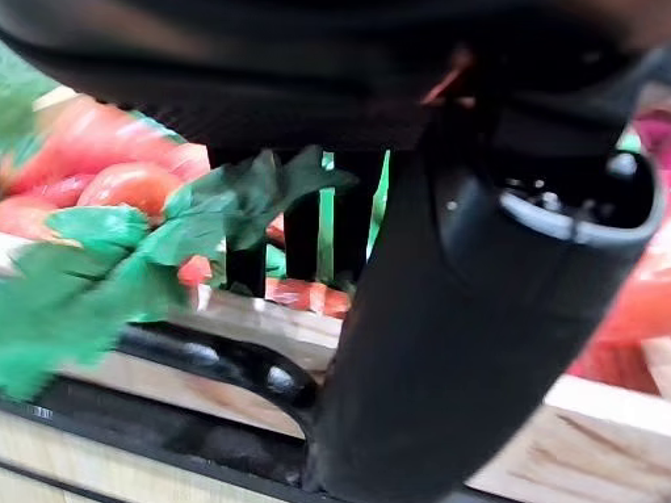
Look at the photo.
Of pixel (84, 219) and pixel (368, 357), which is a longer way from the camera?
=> The more distant is pixel (84, 219).
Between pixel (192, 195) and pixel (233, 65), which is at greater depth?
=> Pixel (192, 195).
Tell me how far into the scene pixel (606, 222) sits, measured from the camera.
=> 5 cm or so.
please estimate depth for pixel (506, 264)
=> It's 5 cm away.
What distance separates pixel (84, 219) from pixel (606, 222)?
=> 14 cm or so.
